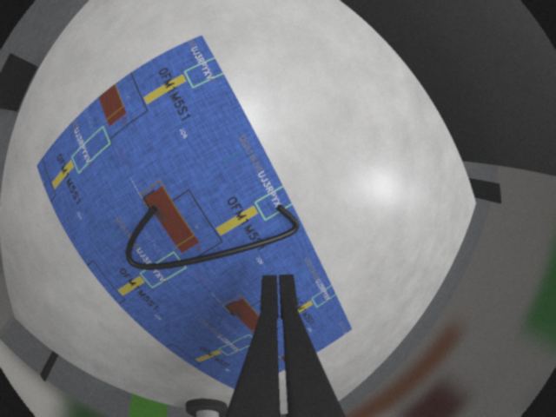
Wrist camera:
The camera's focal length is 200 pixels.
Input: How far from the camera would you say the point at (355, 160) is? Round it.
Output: About 22 centimeters
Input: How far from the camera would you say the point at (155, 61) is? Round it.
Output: About 13 centimeters
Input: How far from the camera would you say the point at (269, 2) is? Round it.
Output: About 14 centimeters
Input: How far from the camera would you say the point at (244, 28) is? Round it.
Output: About 15 centimeters
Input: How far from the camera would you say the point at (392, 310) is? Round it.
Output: About 32 centimeters
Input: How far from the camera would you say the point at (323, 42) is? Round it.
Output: About 17 centimeters
